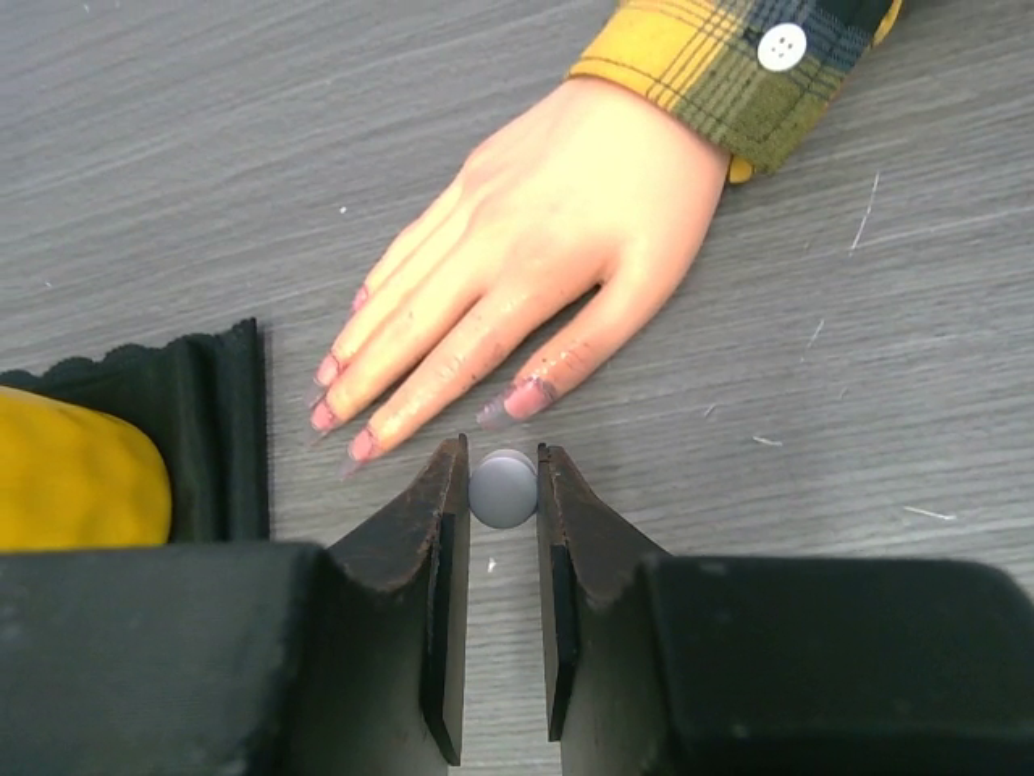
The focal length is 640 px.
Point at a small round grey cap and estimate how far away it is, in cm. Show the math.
Location: (504, 480)
Edge pixels: (503, 450), (503, 529)
Span in pixels = 529 − 450 = 79 px
Actual span ≈ 1.7 cm
Distance = focal length × actual span ÷ span in pixels = 640 × 1.7 ÷ 79 = 13.8 cm
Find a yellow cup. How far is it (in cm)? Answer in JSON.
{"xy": [84, 477], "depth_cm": 19.8}
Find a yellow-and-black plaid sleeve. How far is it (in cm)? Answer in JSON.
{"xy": [684, 55], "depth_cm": 18.3}
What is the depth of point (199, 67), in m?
0.296
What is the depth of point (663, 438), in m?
0.200
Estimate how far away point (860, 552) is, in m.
0.178
